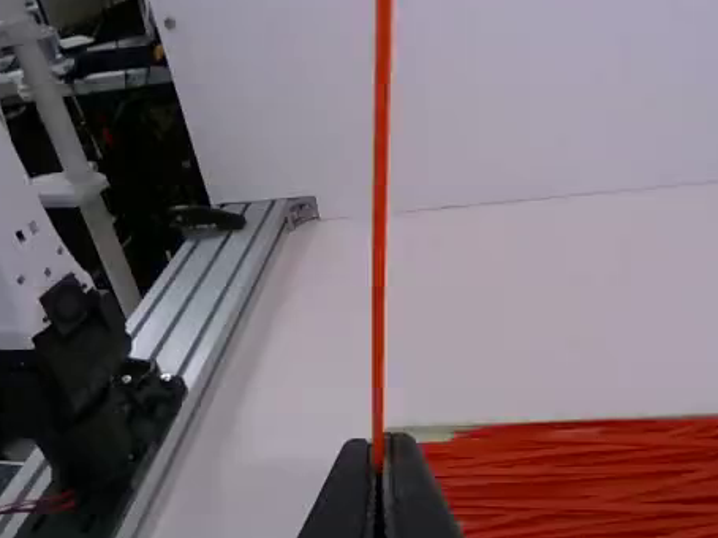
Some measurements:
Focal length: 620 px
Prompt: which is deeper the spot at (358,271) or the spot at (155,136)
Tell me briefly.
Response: The spot at (155,136), I'd say.

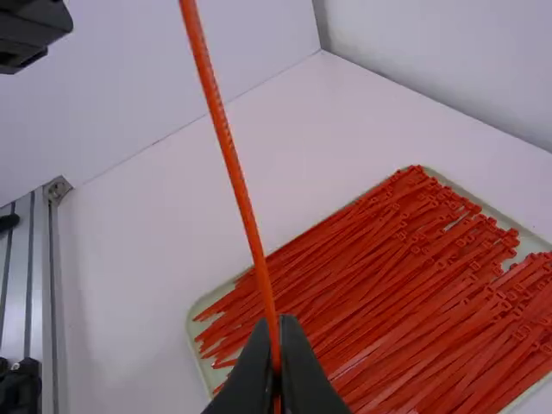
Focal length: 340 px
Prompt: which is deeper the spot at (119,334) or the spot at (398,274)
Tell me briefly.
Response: The spot at (119,334), I'd say.

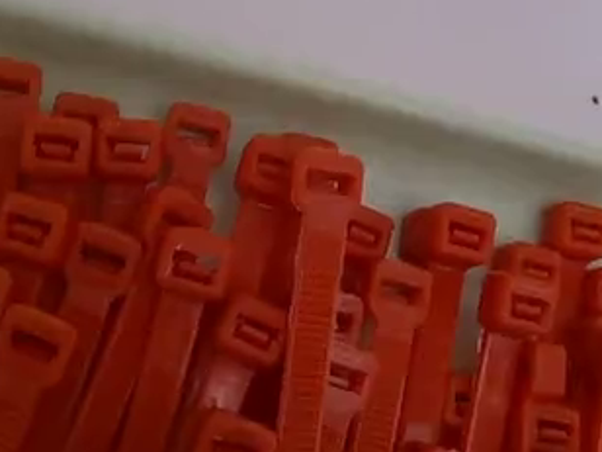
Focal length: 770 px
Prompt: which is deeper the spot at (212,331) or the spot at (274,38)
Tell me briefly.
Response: The spot at (274,38), I'd say.

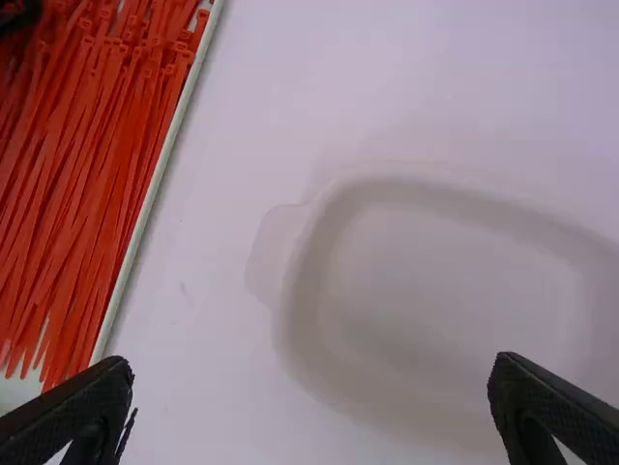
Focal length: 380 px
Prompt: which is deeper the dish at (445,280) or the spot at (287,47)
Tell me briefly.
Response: The spot at (287,47), I'd say.

